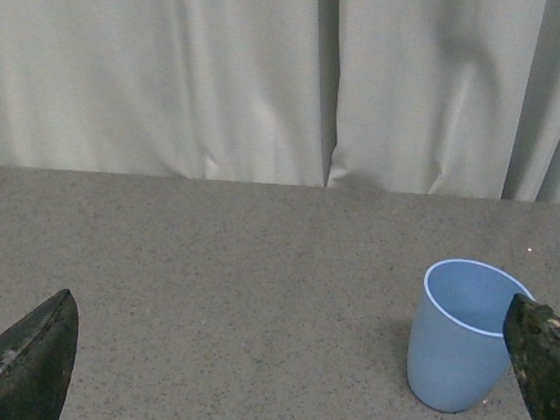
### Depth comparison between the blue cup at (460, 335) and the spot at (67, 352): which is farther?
the blue cup at (460, 335)

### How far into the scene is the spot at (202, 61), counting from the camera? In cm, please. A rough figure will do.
59 cm

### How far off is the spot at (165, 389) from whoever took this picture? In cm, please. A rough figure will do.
40 cm

